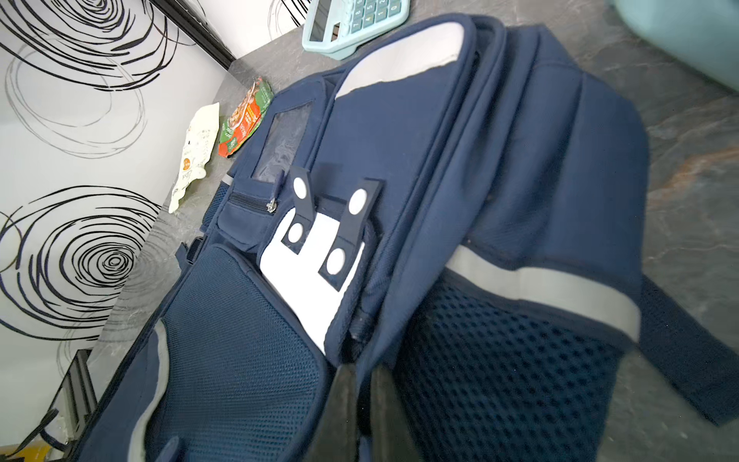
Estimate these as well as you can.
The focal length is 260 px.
distance from camera to the bag at (399, 160)?
[A] 0.030 m
[B] 0.014 m
[C] 0.064 m
[D] 0.135 m
[D] 0.135 m
distance from camera to the point at (329, 433)?
[A] 0.103 m
[B] 0.061 m
[B] 0.061 m
distance from camera to the point at (357, 32)?
[A] 0.153 m
[B] 0.715 m
[C] 0.071 m
[D] 0.330 m
[D] 0.330 m
distance from camera to the point at (194, 47)?
[A] 0.383 m
[B] 0.650 m
[B] 0.650 m
distance from camera to the point at (374, 350)?
[A] 0.095 m
[B] 0.054 m
[A] 0.095 m
distance from camera to the point at (118, 258)?
[A] 1.140 m
[B] 0.588 m
[C] 0.304 m
[D] 2.209 m
[B] 0.588 m
When you look at this picture and think about how far things are from the camera, which would you say is nearer, the point at (635, 37) or the point at (289, 422)?
[A] the point at (635, 37)
[B] the point at (289, 422)
[B] the point at (289, 422)
